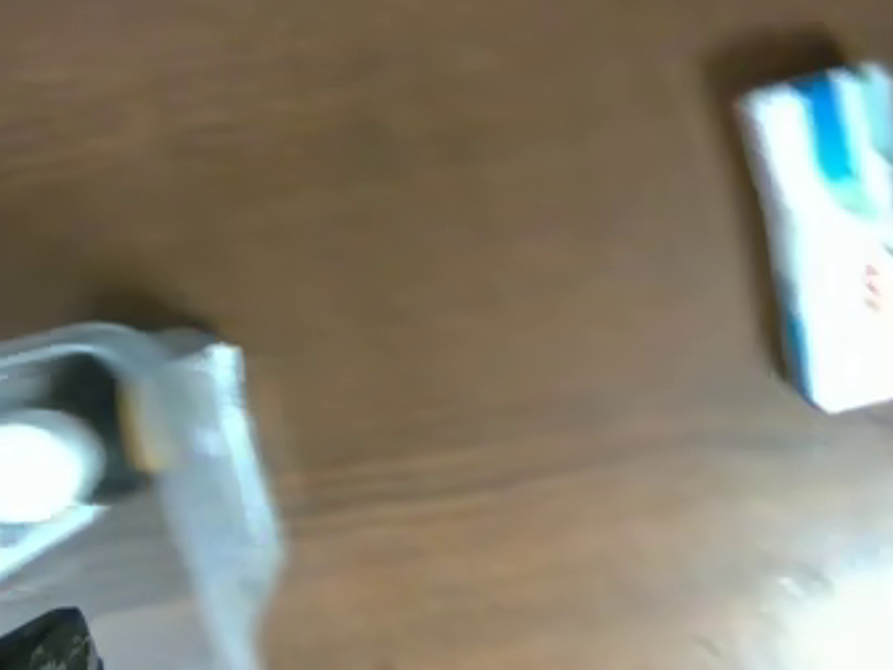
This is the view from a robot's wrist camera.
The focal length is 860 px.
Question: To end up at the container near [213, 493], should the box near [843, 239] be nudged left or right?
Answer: left

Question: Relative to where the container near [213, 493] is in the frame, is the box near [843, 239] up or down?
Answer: up

